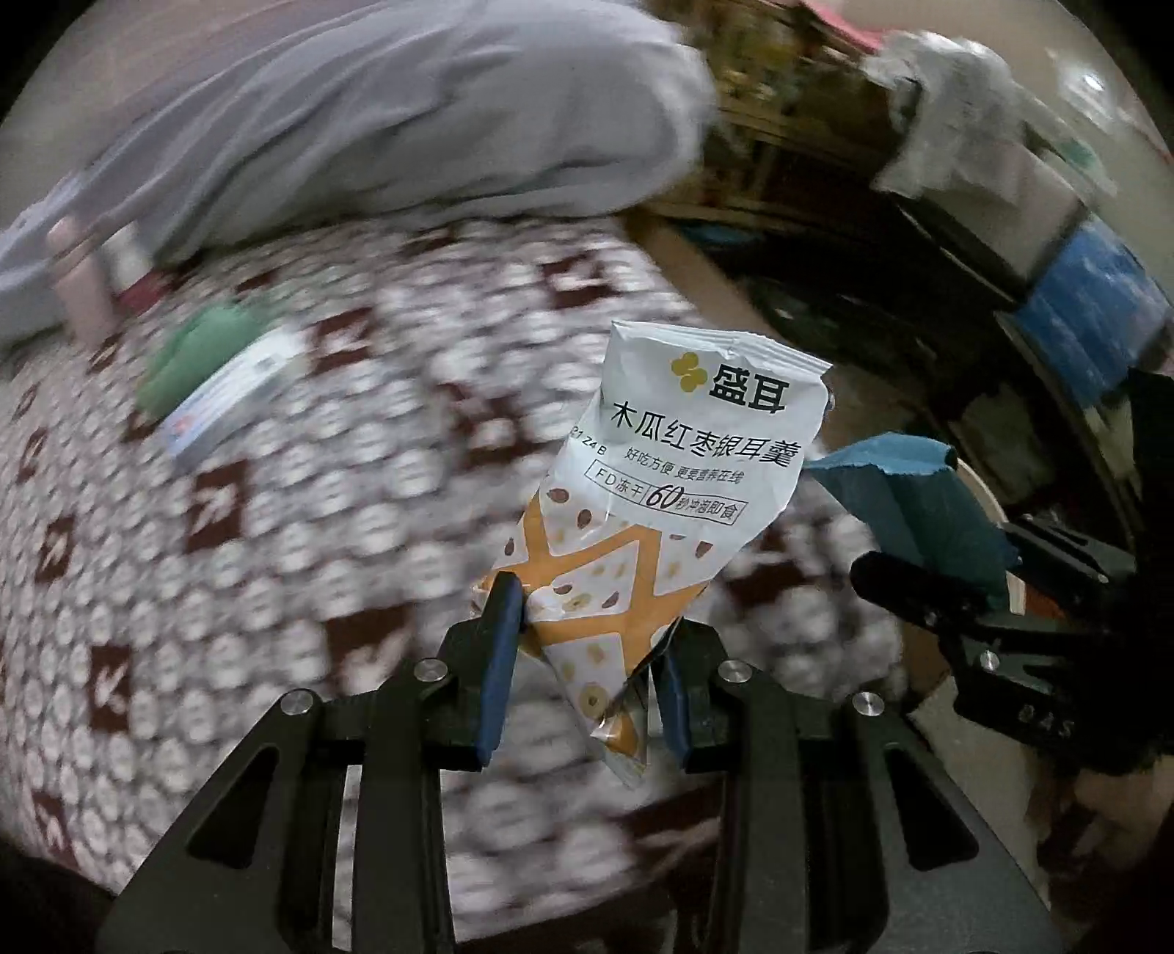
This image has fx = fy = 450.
**Question:** open gripper how much for the white wrapper seen at <683, 486>? Answer in mm. Return JSON.
**Answer:** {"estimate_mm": 52}

**Question:** Estimate the camera's range to the white wrapper seen at <683, 486>. Answer in mm. Return JSON.
**Answer:** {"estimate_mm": 105}

